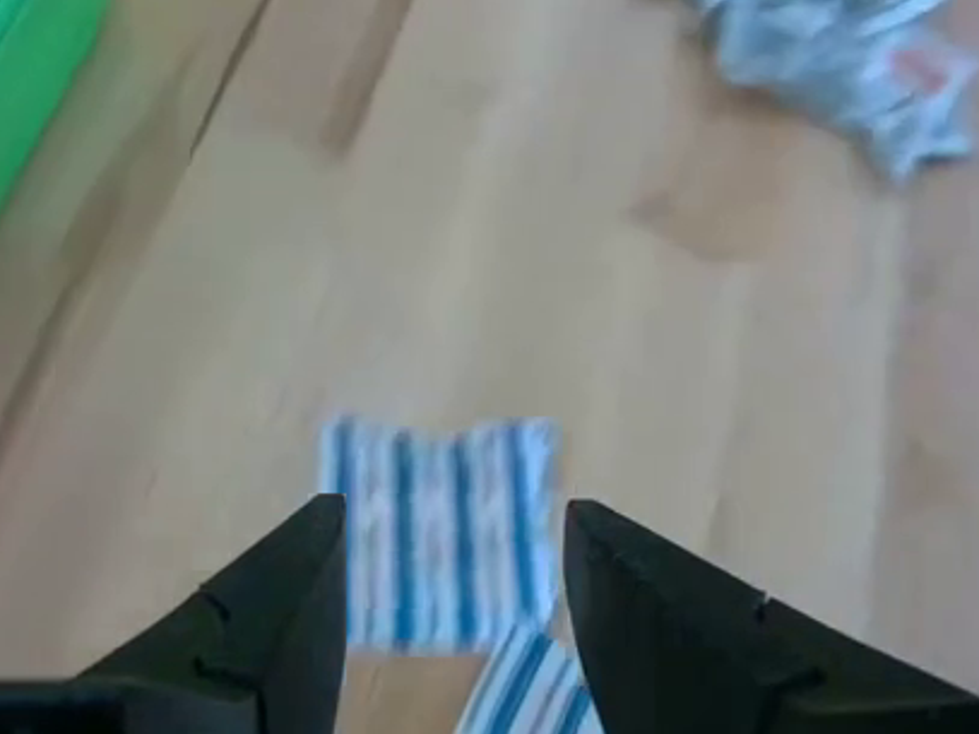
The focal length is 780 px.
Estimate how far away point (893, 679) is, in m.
0.06
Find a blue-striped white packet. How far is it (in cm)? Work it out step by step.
Pixel: (451, 547)
Edge pixels: (435, 653), (438, 437)
Apparent span = √((438 − 435)² + (653 − 437)²) = 216 px
True span ≈ 5.6 cm
Depth = focal length × true span ÷ apparent span = 780 × 5.6 ÷ 216 = 20.2 cm
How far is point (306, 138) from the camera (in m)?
0.24
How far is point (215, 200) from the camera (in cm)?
23.0
